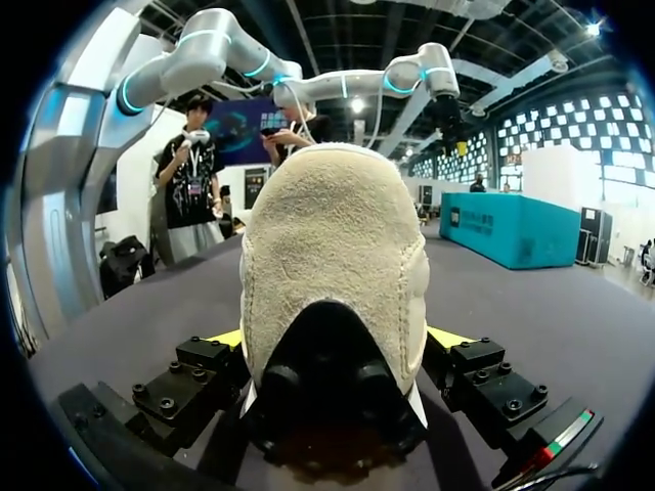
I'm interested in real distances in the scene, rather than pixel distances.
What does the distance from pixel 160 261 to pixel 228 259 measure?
9.016 feet

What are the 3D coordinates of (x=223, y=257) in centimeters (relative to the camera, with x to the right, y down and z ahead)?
(-23.3, 1.1, 38.1)

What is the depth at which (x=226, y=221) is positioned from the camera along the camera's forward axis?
3.25 meters

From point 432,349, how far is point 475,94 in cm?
599.1

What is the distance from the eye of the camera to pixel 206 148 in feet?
3.96

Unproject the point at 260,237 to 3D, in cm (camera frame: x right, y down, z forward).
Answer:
(-2.4, -0.4, 6.0)

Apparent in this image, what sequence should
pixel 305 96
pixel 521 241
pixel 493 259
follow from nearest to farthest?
1. pixel 521 241
2. pixel 493 259
3. pixel 305 96

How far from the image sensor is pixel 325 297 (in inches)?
2.14

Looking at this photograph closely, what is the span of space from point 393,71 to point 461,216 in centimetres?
47.7

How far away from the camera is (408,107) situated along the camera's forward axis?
4103 mm

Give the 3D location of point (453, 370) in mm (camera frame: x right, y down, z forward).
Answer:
(43, 46, 65)

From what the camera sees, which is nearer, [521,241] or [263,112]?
[521,241]

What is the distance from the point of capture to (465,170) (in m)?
5.48

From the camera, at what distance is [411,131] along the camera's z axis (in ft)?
19.39

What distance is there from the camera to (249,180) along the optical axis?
4.54 m

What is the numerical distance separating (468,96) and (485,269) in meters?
5.70

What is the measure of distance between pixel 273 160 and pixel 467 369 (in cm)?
157.6

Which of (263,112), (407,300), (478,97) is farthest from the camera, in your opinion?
(478,97)

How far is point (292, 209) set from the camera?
59 millimetres

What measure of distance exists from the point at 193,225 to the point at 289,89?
1141 mm

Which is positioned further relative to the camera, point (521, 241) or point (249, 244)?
point (521, 241)

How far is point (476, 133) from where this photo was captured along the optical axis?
4.84 m
